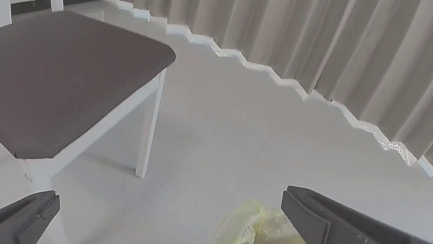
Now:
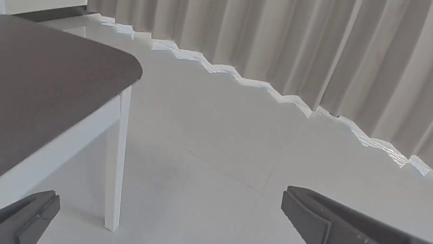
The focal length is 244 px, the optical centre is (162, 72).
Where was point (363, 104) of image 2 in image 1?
[354, 90]
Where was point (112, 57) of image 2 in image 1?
[155, 46]
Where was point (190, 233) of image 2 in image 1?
[200, 182]
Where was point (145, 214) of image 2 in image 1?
[165, 166]
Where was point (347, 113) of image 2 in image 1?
[339, 98]
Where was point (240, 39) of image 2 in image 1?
[247, 26]
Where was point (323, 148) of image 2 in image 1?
[314, 125]
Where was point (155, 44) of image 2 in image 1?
[169, 28]
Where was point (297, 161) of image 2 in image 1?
[290, 134]
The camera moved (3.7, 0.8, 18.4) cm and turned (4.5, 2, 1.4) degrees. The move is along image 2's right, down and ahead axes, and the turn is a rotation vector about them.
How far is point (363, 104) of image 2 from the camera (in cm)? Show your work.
Match in image 1: (354, 90)
Lens distortion: too large to triangulate
Depth ≈ 107.0 cm
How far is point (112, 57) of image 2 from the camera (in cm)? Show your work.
Match in image 1: (155, 46)
Lens distortion: small
Without the rotation = (155, 46) rotated by (-4.5, -2, -1.4) degrees = (146, 66)
Parallax in x = 146 - 112 = 34 px
Pixels from centre = 146 - 162 = -16 px
Depth = (focal length · move right - pixels from centre · move ahead) / parallax = (244 · 3.7 - (-16) · 18.4) / 34 = (902.8 - (-294.4)) / 34 = 1197.2 / 34 = 35.2 cm
